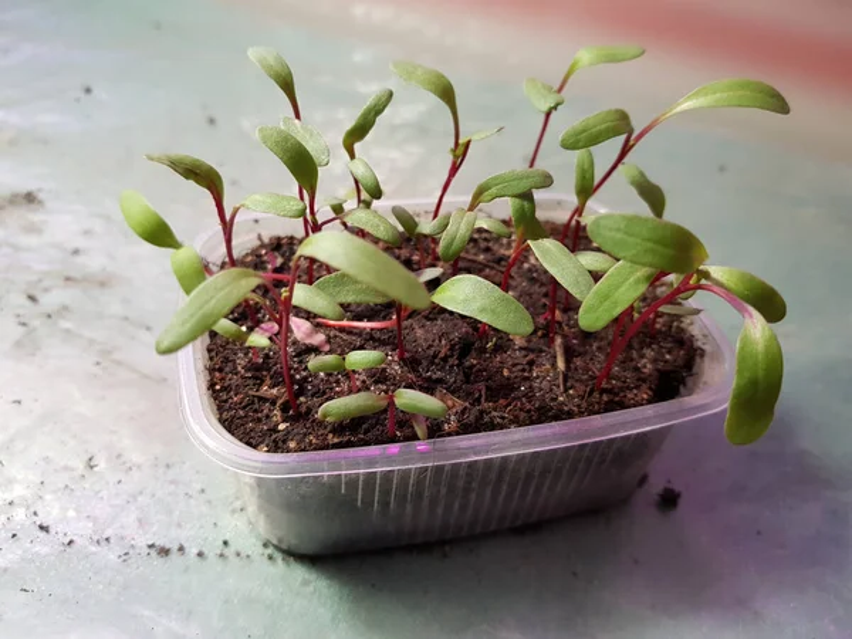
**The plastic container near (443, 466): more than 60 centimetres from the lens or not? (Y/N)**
N

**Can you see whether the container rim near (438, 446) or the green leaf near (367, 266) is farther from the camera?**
It would be the container rim.

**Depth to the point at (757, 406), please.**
Estimated at 21.3 centimetres.

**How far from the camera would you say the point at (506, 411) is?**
Around 25.7 centimetres.

